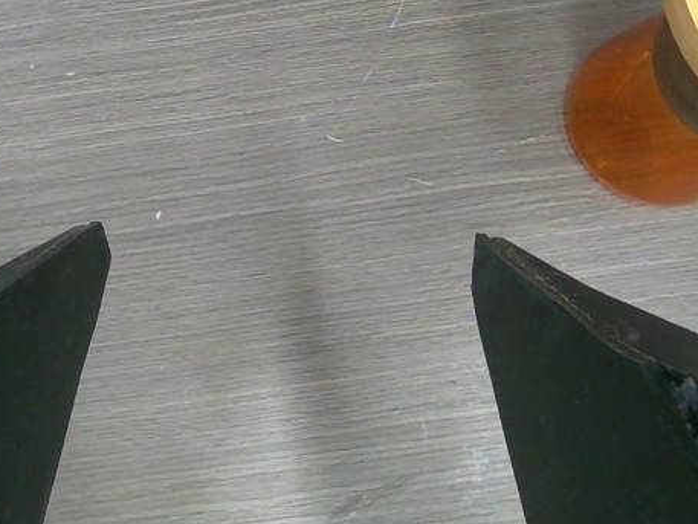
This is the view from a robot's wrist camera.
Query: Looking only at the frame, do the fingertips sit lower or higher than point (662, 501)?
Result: higher
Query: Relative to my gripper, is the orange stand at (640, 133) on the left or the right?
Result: right
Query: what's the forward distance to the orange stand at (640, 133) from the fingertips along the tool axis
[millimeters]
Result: ~110 mm
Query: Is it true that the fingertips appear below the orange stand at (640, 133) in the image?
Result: yes
